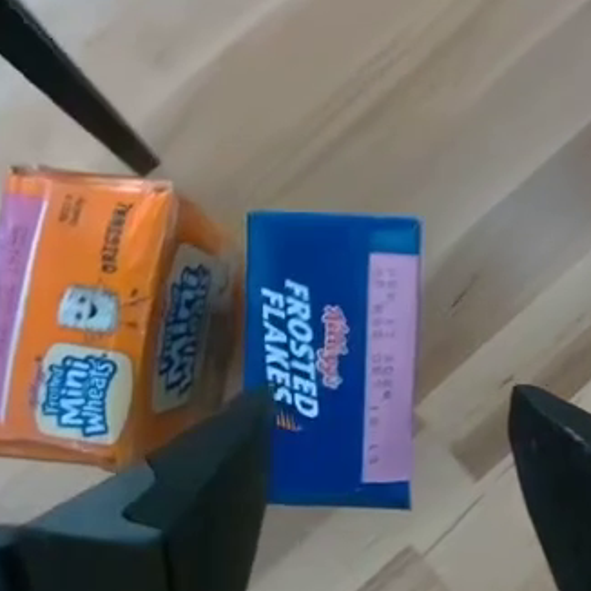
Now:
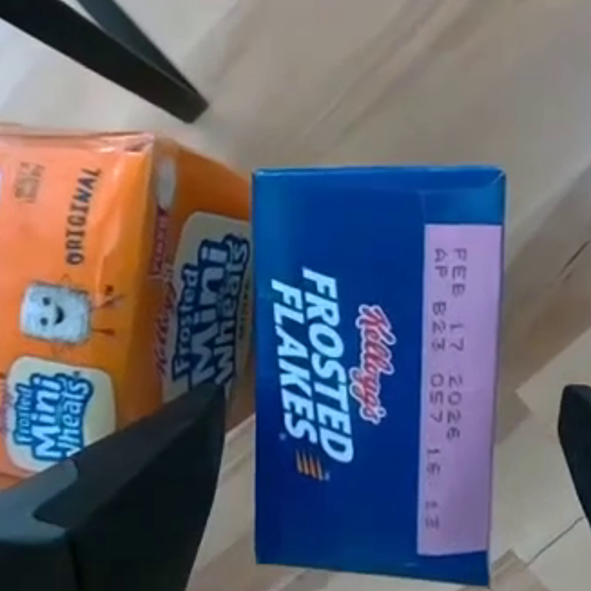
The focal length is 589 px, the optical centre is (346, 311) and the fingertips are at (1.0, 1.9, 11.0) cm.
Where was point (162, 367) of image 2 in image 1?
[155, 361]
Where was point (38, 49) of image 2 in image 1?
[3, 102]
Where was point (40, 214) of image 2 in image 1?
[81, 234]
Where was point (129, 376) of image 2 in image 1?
[144, 360]
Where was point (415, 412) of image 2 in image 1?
[362, 380]
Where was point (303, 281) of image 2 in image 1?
[285, 288]
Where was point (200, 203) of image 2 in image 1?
[187, 237]
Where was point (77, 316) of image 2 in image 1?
[107, 312]
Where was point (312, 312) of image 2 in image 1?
[291, 310]
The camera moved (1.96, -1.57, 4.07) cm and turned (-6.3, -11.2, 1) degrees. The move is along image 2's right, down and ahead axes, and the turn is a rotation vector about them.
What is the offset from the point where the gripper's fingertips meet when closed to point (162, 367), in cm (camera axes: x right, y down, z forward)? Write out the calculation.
Match in image 1: (155, 361)
Lens distortion: small
With the camera's turn undone = (155, 361) rotated by (6.3, 11.2, -1) degrees = (277, 297)
Parallax in x = 277 − 162 = 115 px
Pixels from centre = 277 − 346 = -69 px
Depth = (focal length × move right − pixels from centre × move ahead) ÷ parallax = (589 × 1.96 − (-69) × 4.07) ÷ 115 = (1154.44 − (-280.83)) ÷ 115 = 1435.27 ÷ 115 = 12.5 cm
Right of the camera = (x − centre x) × depth ÷ focal length = (162 − 346) × 12.5 ÷ 589 = -3.9 cm
Down from the camera = (y − centre y) × depth ÷ focal length = (367 − 311) × 12.5 ÷ 589 = 1.2 cm
Offset = (right, down, depth) − fingertips = (-3.9, 1.2, 12.5) − (1.0, 1.9, 11.0) = (-4.9, -0.7, 1.5) cm
Between the fingers? no
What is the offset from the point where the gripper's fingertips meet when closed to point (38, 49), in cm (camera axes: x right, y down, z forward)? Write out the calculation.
Match in image 1: (3, 102)
Lens distortion: small
With the camera's turn undone = (3, 102) rotated by (6.3, 11.2, -1) degrees = (128, 53)
Parallax in x = 128 − 38 = 90 px
Pixels from centre = 128 − 346 = -218 px
Depth = (focal length × move right − pixels from centre × move ahead) ÷ parallax = (589 × 1.96 − (-218) × 4.07) ÷ 90 = (1154.44 − (-887.26)) ÷ 90 = 2041.7 ÷ 90 = 22.7 cm
Right of the camera ≈ -12.0 cm
Down from the camera ≈ -10.2 cm
Offset = (right, down, depth) − fingertips = (-12.0, -10.2, 22.7) − (1.0, 1.9, 11.0) = (-13.0, -12.1, 11.7) cm
Between the fingers? no
